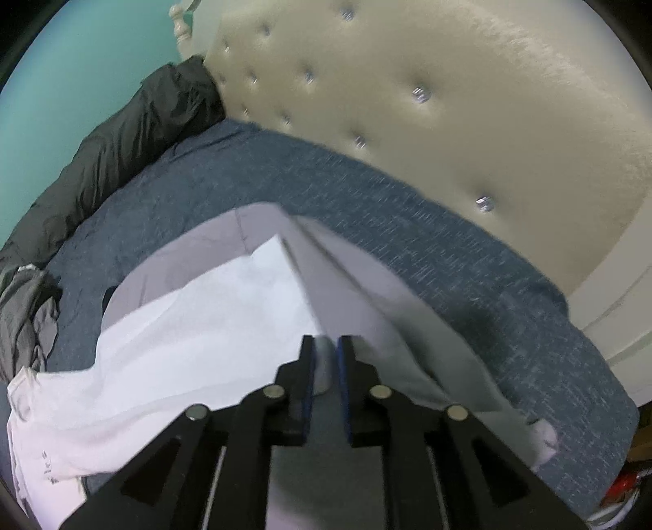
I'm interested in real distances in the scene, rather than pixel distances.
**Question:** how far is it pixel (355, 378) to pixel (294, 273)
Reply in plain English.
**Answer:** They're about 8.0 centimetres apart.

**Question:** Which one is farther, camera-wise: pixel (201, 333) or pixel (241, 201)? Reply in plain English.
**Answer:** That would be pixel (241, 201).

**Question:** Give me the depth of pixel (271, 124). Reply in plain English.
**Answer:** Looks like 45.8 centimetres.

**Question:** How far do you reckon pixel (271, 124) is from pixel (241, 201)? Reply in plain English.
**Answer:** It comes to 23.7 centimetres.

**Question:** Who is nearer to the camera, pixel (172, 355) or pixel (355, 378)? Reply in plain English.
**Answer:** pixel (355, 378)

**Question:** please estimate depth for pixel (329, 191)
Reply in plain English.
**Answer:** Pixel (329, 191) sits about 32.9 centimetres away.

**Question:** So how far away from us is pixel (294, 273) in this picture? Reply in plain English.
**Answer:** The camera is 14.9 centimetres from pixel (294, 273).

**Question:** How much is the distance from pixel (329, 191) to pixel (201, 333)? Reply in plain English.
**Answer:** About 25.8 centimetres.

